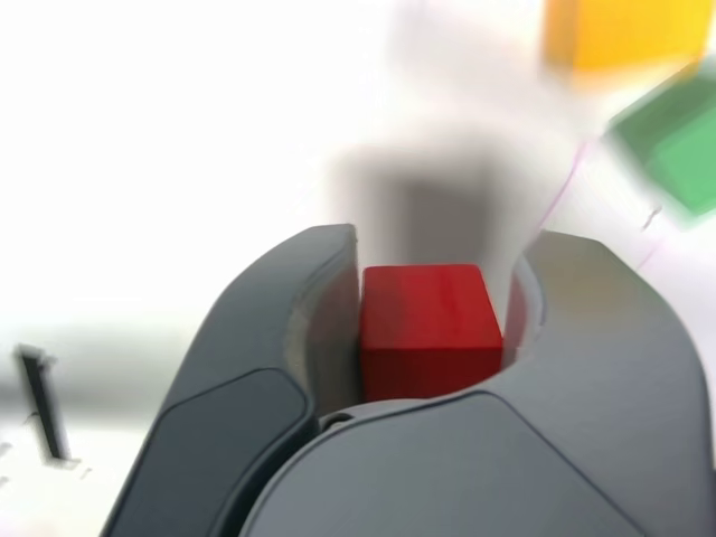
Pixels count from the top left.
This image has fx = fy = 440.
the point at <38, 212> depth (from camera) (millimeters):
249
the point at <715, 373> depth (from camera) (millimeters):
265
the point at <278, 110> depth (from camera) (millimeters):
205
the point at <304, 205> depth (from camera) (millimeters):
231
